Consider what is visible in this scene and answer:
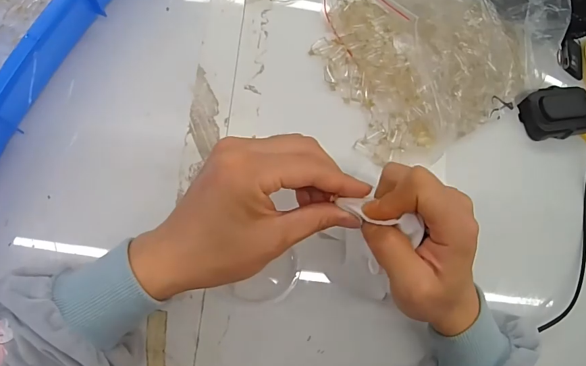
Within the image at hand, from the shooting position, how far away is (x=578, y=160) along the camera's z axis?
382 mm

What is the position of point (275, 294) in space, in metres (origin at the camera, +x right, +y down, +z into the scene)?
(-0.012, 0.085, 0.310)

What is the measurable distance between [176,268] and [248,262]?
0.136ft

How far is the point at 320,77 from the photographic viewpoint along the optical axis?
1.136 ft

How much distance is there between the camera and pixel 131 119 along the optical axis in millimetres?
318

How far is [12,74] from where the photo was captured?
23.3 cm

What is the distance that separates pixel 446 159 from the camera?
352 mm

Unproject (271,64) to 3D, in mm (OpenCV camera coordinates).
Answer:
(-15, -101, 342)

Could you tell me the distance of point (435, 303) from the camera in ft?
0.772

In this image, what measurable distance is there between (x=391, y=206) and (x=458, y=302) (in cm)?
7.9

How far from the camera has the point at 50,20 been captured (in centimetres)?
24.5

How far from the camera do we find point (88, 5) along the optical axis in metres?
0.288

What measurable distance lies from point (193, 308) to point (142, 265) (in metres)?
0.088

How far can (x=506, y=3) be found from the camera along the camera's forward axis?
35.3 centimetres

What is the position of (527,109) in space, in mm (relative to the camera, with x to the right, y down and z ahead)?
(241, -81, 368)
